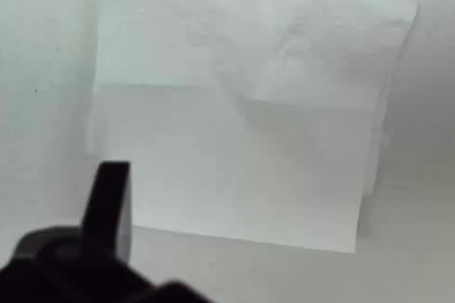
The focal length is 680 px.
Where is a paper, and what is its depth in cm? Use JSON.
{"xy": [246, 57], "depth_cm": 49.1}
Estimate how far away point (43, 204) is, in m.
0.575
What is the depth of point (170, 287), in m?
0.098
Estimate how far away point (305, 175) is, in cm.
54.0
